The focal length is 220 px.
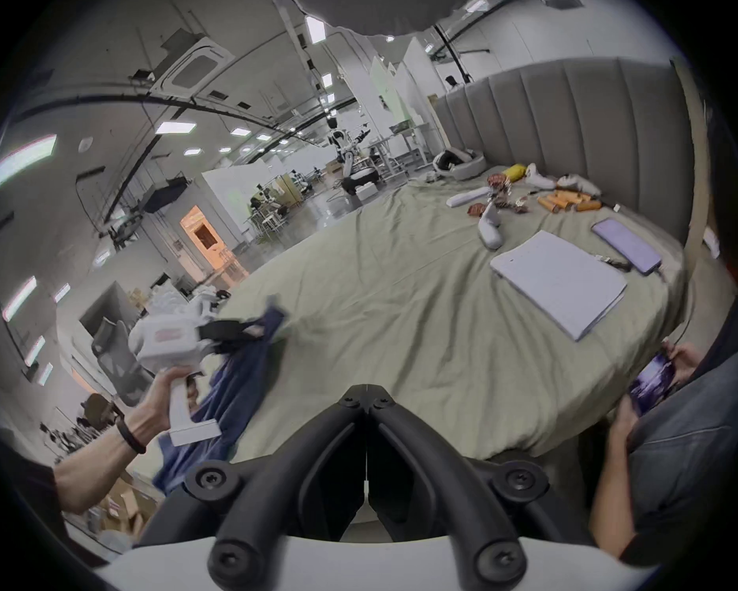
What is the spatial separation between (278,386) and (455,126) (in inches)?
46.52

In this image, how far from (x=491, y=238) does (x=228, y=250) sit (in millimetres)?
7998

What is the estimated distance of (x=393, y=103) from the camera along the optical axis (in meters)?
3.064

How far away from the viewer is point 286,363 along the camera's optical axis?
44.3 centimetres

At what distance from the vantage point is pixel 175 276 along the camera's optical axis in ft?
18.867

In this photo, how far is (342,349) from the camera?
1.316ft

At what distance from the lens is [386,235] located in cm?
67.9

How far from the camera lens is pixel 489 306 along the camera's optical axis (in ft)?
1.050

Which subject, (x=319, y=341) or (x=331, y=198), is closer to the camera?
(x=319, y=341)

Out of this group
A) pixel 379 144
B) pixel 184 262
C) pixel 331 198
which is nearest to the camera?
pixel 379 144

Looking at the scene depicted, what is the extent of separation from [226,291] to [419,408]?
1250 millimetres

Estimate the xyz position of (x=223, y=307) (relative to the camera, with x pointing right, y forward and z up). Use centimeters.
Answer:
(-77.3, 103.3, -6.2)

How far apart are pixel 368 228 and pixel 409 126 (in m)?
3.456

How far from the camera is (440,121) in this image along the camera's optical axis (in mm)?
866

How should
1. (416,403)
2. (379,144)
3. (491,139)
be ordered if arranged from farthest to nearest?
(379,144) > (491,139) > (416,403)

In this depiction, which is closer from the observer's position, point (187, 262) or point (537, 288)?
point (537, 288)

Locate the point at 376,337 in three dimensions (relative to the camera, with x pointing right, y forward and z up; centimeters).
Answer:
(1.3, 38.5, -7.3)

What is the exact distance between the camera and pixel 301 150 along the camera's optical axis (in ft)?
20.005

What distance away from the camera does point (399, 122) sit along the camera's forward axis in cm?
325.4

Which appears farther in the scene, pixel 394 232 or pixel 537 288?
pixel 394 232

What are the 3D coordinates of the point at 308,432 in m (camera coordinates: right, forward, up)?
(-0.022, 0.070, -0.050)

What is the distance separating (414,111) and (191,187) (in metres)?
7.049

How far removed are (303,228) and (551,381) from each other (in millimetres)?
4399
